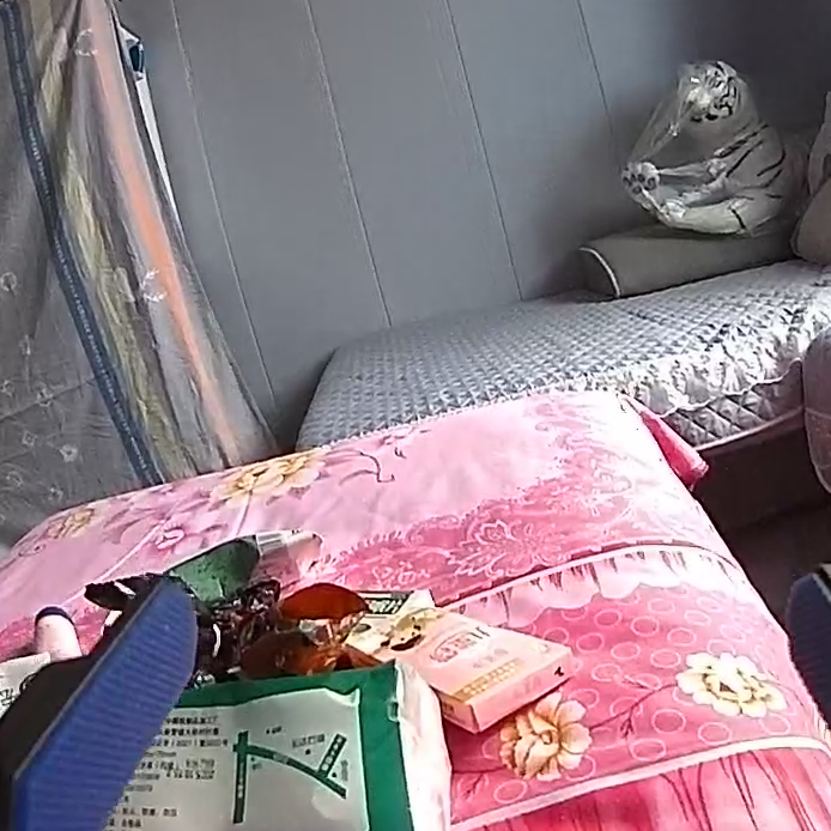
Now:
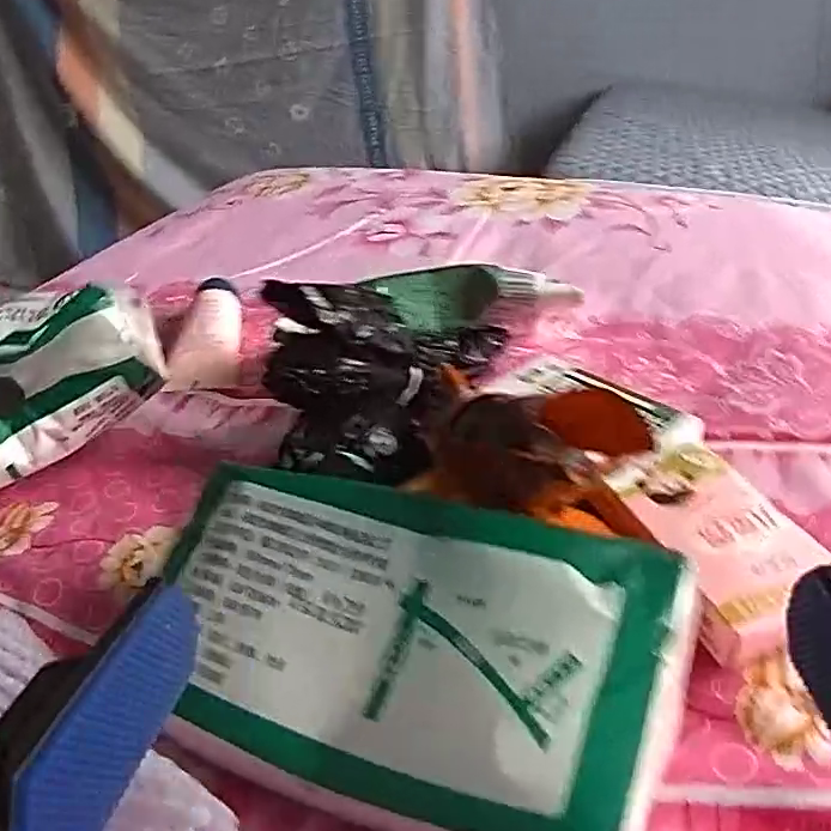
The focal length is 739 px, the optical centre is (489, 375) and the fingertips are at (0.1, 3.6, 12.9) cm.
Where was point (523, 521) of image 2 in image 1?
[295, 678]
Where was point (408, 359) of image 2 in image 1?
[207, 620]
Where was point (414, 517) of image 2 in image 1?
[226, 697]
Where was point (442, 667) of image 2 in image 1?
[269, 775]
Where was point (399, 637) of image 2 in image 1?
[239, 770]
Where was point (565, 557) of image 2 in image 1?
[323, 686]
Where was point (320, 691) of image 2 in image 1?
[203, 820]
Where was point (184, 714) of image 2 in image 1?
out of view
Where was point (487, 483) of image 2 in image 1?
[270, 669]
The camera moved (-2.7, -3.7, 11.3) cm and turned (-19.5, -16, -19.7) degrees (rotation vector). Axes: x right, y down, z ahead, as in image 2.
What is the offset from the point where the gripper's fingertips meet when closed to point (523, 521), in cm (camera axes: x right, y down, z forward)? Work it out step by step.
In image 1: (295, 678)
Lens distortion: too large to triangulate
Depth by eye ~ 19.8 cm
Right of the camera = (x - centre x) * depth / focal length = (523 - 489) * 19.8 / 739 = 0.9 cm
Down from the camera = (y - centre y) * depth / focal length = (521 - 375) * 19.8 / 739 = 3.9 cm
From the fingertips = (right, down, depth) - fingertips = (0.9, 3.9, 19.8) - (0.1, 3.6, 12.9) = (0.8, 0.3, 6.9) cm
Would closing now pinch that exact spot? no
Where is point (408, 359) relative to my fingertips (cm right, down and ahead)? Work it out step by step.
In image 1: (207, 620)
Lens distortion: too large to triangulate
Depth by eye ~ 33.8 cm
Right of the camera = (x - centre x) * depth / focal length = (408 - 489) * 33.8 / 739 = -3.7 cm
Down from the camera = (y - centre y) * depth / focal length = (359 - 375) * 33.8 / 739 = -0.7 cm
From the fingertips = (right, down, depth) - fingertips = (-3.7, -0.7, 33.8) - (0.1, 3.6, 12.9) = (-3.8, -4.3, 20.9) cm
Would closing now pinch that exact spot? no
